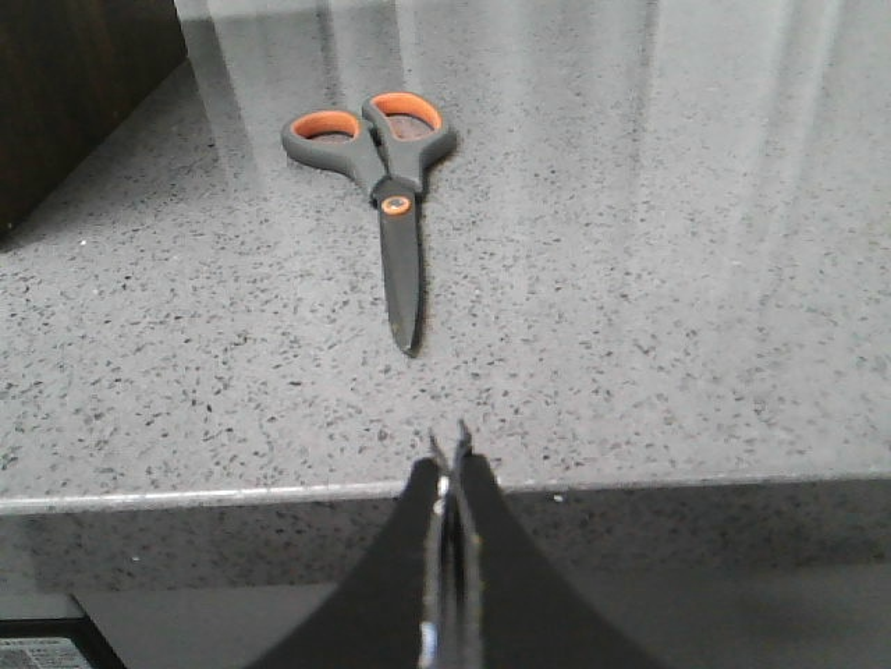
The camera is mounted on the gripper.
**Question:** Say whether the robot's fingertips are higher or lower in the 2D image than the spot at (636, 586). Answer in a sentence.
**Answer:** In the 2D image, the robot's fingertips appear higher than the spot at (636, 586).

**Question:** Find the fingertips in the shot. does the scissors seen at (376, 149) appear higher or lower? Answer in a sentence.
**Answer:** In the shot, the scissors seen at (376, 149) appears higher than the fingertips.

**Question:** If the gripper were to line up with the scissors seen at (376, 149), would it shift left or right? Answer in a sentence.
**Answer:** Relative to my fingers, the scissors seen at (376, 149) is on my left.

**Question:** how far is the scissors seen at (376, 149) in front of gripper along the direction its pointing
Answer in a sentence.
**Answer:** Ignoring sideways offset, the scissors seen at (376, 149) is ahead of the fingertips along the tool axis by 212 mm.

